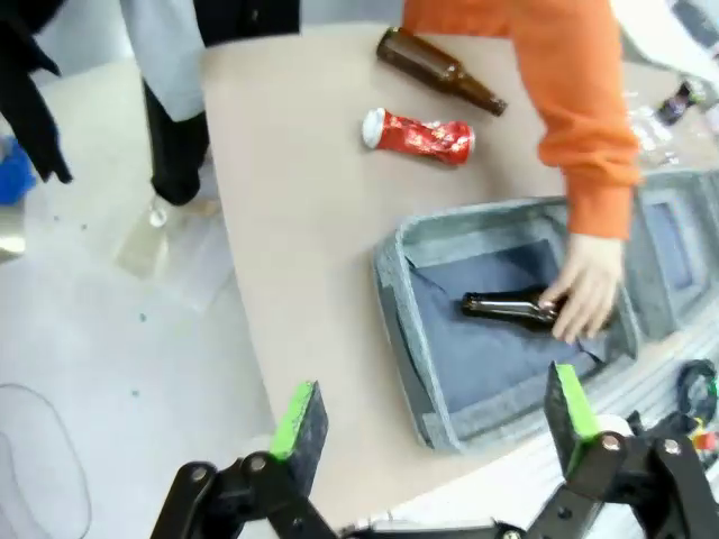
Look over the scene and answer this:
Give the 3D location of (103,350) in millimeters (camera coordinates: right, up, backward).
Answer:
(-738, -218, -1004)

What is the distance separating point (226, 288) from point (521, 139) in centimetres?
89.0

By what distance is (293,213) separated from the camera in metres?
0.433

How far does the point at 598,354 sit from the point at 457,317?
8.06 inches

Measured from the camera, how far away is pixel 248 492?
0.291 feet

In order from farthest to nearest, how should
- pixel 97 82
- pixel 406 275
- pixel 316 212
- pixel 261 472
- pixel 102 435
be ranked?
pixel 97 82 > pixel 102 435 > pixel 316 212 > pixel 406 275 > pixel 261 472

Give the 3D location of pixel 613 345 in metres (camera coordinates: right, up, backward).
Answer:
(0.322, -0.088, -0.441)

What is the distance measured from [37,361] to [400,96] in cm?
122.3

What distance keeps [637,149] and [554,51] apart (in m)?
0.134

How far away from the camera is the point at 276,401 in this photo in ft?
1.223

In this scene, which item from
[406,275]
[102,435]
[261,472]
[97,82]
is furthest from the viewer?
[97,82]

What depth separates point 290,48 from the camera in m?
0.499

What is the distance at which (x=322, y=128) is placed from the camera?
1.555 feet

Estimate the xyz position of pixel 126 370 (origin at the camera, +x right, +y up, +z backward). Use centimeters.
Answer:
(-66.1, -26.8, -100.6)

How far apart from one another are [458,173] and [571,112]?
0.180 metres

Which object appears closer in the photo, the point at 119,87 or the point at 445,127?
the point at 445,127

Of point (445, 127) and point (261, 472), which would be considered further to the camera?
point (445, 127)

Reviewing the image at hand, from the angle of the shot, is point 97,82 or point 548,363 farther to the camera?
point 97,82

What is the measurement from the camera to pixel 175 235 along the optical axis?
1.144 metres

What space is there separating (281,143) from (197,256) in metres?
0.799

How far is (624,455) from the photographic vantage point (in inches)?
3.10

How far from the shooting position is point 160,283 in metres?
1.095

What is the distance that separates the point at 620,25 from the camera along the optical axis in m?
0.828
